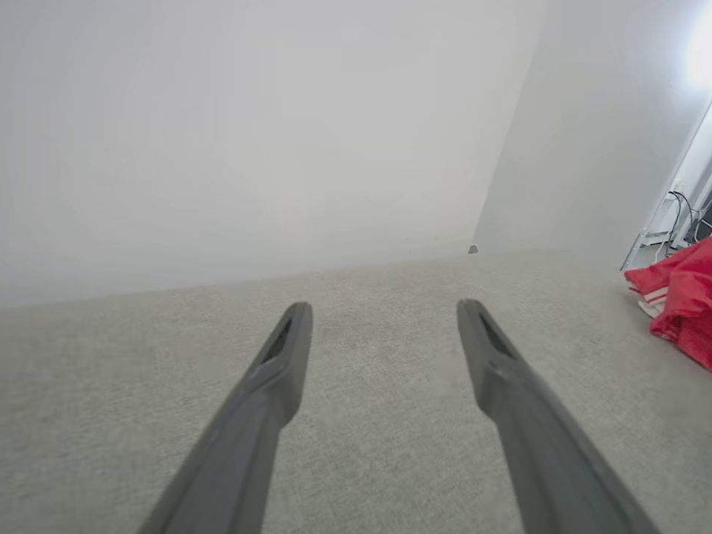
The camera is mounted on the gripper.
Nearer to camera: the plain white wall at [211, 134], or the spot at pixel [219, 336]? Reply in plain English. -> Between the plain white wall at [211, 134] and the spot at pixel [219, 336], the one closer to the camera is the spot at pixel [219, 336].
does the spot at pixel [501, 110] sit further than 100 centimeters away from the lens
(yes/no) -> no
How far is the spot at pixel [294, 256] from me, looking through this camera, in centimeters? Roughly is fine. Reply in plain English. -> In camera coordinates, the spot at pixel [294, 256] has a depth of 55 centimeters.
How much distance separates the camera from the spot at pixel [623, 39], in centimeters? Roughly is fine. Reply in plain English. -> The distance between the lens and the spot at pixel [623, 39] is 75 centimeters.
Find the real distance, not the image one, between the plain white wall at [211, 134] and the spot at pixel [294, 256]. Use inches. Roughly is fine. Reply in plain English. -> The spot at pixel [294, 256] lies at a distance from the plain white wall at [211, 134] of about 8 inches.
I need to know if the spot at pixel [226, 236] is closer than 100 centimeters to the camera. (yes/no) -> yes
